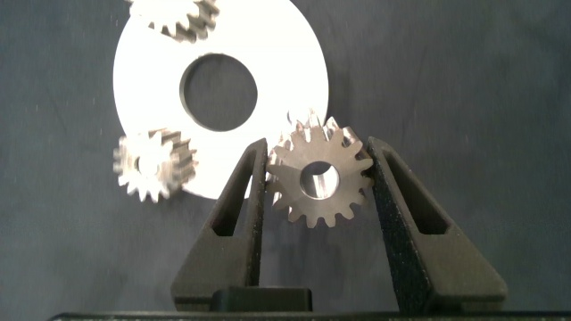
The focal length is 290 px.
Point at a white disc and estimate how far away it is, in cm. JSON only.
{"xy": [262, 35], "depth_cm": 17.0}
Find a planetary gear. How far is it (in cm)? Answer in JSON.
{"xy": [181, 18], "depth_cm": 14.7}
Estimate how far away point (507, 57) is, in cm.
16.9
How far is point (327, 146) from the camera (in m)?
0.105
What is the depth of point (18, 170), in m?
0.211
